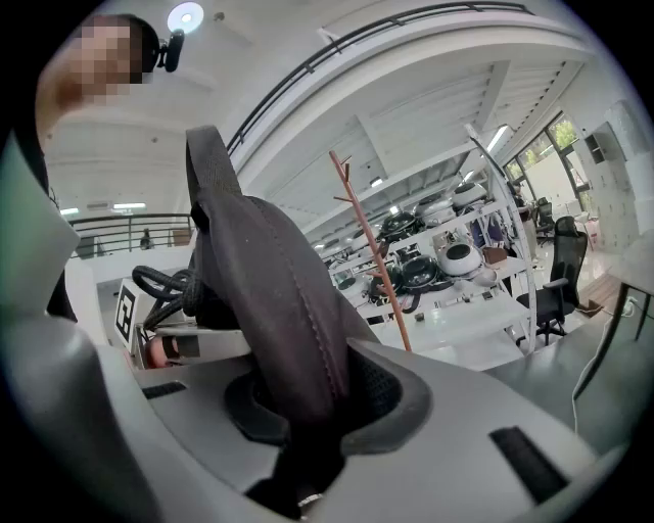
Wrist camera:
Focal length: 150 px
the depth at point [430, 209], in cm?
about 100.1 cm
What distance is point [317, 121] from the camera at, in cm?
about 116.0 cm
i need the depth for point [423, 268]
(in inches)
about 43.5 in
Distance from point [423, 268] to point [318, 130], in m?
about 1.681 m
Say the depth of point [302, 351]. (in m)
about 0.078 m
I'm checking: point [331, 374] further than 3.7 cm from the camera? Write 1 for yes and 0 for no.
1
